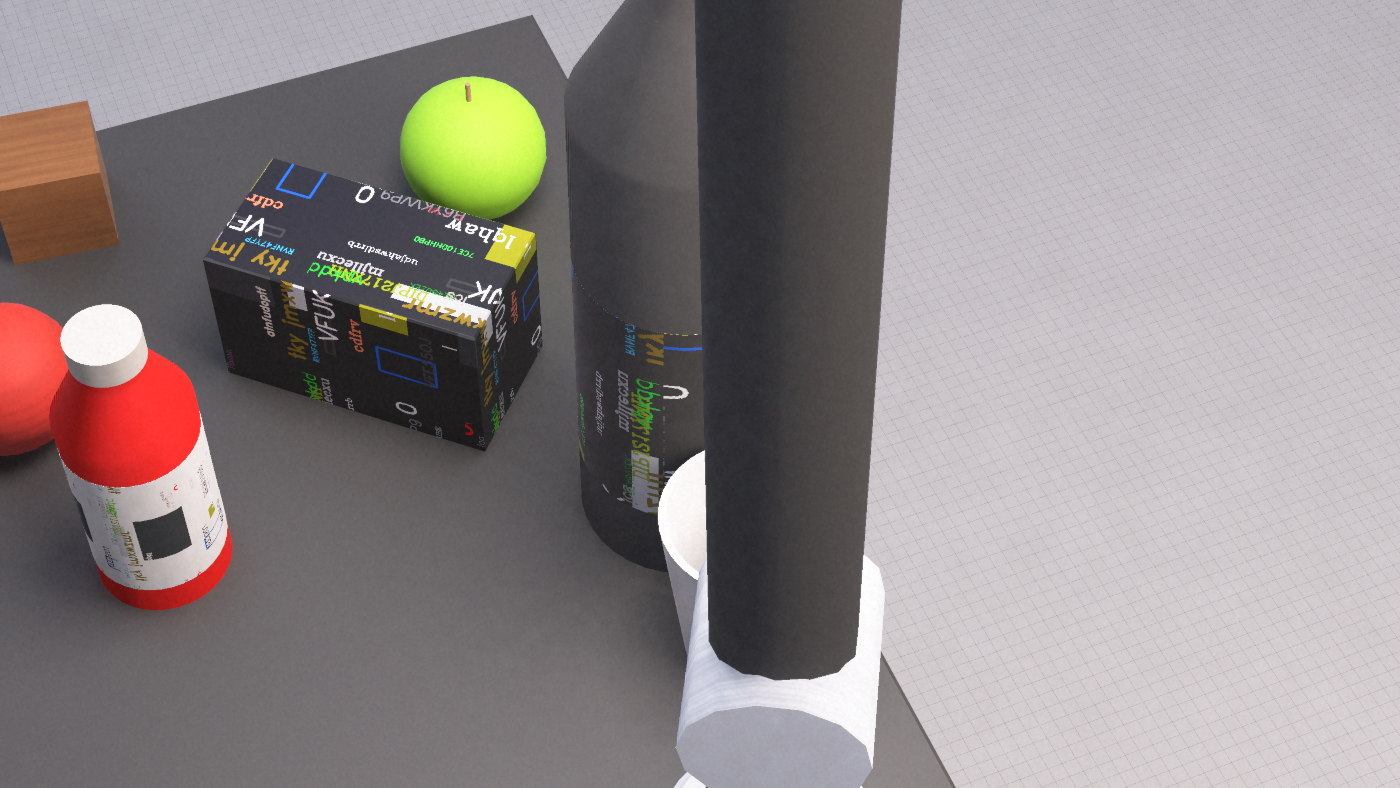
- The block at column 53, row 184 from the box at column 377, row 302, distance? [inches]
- 7.3 inches.
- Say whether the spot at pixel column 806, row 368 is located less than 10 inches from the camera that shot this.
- No.
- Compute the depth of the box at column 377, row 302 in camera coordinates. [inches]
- 37.9 inches.
